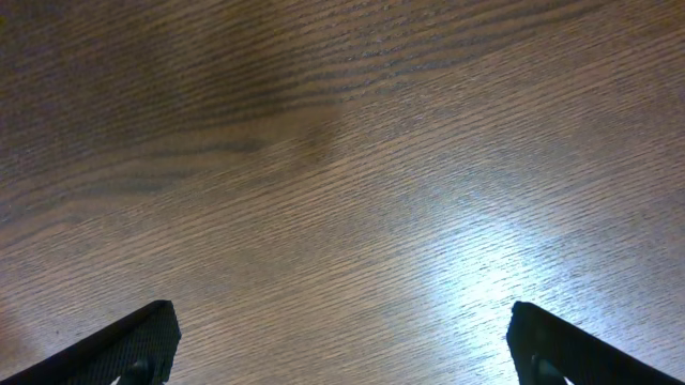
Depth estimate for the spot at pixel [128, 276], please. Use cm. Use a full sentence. The z-distance from the camera to the spot at pixel [128, 276] is 17.8 centimetres.
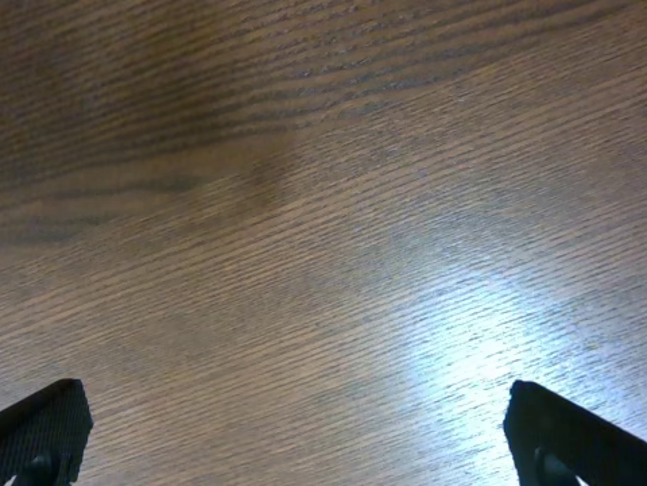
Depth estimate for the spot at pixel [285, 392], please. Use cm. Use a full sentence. The z-distance from the camera to the spot at pixel [285, 392] is 18.5 centimetres.
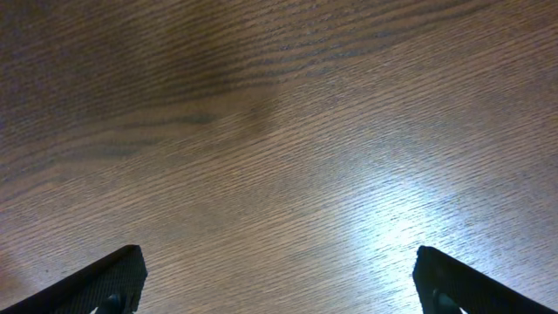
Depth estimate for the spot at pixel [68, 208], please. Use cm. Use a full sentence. The z-distance from the camera to the spot at pixel [68, 208] is 17.5 centimetres.
